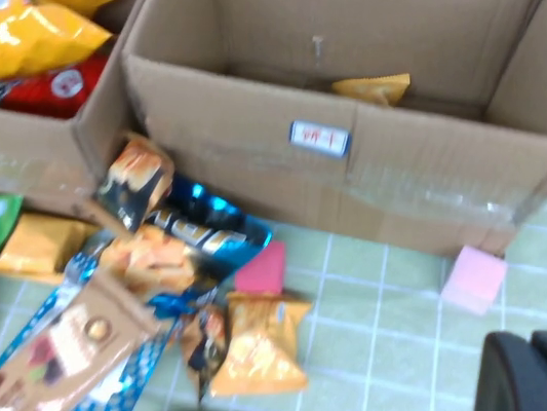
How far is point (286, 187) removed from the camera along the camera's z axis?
48.2cm

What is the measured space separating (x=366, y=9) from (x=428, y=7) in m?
0.051

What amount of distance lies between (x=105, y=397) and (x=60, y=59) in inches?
9.75

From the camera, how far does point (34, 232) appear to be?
0.515 meters

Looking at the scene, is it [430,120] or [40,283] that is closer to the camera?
[430,120]

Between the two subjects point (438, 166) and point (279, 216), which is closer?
point (438, 166)

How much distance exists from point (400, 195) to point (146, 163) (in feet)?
0.624

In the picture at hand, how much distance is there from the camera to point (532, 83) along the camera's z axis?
1.548 ft

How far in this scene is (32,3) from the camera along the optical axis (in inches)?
17.32

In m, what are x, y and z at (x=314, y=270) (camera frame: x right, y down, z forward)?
(0.035, 0.056, 0.530)

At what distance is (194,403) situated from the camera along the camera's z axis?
0.474 meters

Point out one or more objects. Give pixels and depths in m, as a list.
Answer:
- small orange snack packet (373, 87): 0.571 m

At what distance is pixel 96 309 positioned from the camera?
44.5 centimetres

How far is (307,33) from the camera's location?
0.561m

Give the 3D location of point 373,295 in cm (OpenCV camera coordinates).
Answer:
(8.4, 7.6, 51.9)

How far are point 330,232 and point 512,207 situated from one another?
0.546 feet

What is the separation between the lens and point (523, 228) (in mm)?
557
